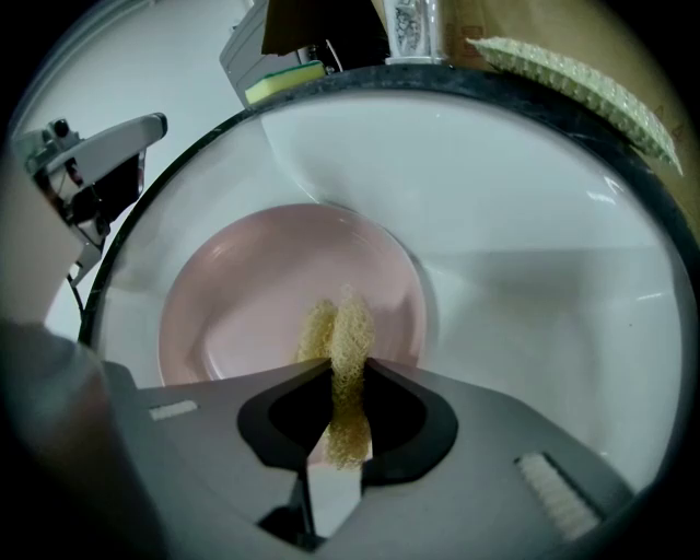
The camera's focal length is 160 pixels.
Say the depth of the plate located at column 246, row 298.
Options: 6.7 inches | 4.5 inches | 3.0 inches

6.7 inches

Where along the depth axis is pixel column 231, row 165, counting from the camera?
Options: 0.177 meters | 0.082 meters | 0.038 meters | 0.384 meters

0.177 meters

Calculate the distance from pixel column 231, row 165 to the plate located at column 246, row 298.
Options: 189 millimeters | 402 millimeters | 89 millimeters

189 millimeters

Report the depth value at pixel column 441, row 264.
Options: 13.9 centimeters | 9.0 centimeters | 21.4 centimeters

13.9 centimeters

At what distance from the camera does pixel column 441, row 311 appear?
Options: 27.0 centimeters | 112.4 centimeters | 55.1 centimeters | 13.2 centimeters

13.2 centimeters

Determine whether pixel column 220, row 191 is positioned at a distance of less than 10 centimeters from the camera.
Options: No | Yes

No

